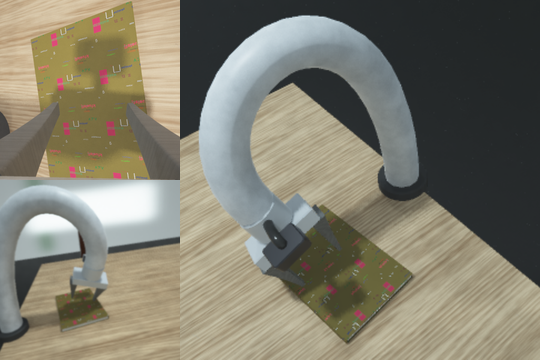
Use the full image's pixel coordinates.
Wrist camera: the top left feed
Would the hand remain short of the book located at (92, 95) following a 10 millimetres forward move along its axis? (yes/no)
Yes
